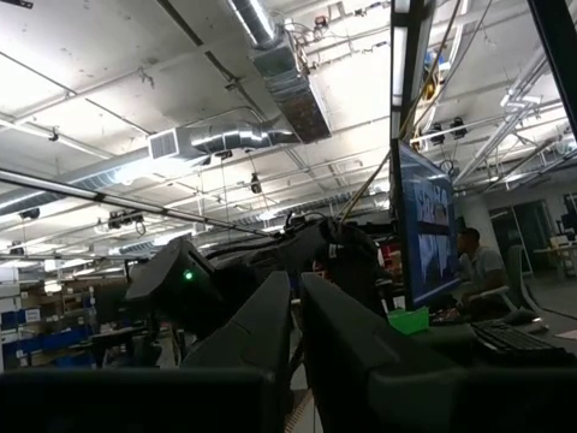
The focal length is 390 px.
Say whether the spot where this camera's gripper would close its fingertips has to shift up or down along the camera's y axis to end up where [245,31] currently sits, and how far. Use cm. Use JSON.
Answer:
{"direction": "up", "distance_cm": 99.8}

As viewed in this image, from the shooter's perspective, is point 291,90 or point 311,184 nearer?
point 291,90

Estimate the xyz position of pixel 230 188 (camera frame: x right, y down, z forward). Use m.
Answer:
(-0.781, -0.374, 5.120)

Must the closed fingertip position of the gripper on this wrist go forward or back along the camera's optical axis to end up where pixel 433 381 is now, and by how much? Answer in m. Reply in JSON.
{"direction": "back", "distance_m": 0.068}

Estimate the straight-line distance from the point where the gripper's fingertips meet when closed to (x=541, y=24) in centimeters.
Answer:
71.8

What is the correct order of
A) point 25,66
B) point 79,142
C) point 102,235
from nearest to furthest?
point 25,66 → point 79,142 → point 102,235

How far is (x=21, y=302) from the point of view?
4.336 meters

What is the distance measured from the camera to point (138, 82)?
9.359 feet

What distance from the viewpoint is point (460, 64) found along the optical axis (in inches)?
139.11

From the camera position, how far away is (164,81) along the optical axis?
2906 mm

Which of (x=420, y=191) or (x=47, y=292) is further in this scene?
(x=47, y=292)

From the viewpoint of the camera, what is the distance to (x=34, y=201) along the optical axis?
11.911 ft

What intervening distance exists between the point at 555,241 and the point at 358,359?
18.485 feet

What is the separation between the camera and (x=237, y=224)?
17.243 feet

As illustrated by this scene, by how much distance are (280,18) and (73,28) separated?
47.78 inches

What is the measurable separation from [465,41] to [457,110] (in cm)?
137.9

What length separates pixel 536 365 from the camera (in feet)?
2.882

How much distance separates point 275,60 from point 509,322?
186.0 cm

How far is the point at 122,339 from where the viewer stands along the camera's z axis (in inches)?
136.70

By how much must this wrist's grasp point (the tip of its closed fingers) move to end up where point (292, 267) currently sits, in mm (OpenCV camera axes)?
(2, 41, 356)

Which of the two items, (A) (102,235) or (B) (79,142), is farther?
(A) (102,235)

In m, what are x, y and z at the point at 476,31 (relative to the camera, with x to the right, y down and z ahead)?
(1.424, -1.406, 3.064)

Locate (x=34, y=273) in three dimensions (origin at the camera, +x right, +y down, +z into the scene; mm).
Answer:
(-3108, 697, 4495)

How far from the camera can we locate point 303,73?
8.815 ft

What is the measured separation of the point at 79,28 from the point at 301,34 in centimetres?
129.7

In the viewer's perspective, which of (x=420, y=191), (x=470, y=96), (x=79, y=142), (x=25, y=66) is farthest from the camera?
(x=470, y=96)

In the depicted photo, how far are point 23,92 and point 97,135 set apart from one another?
83.7 cm
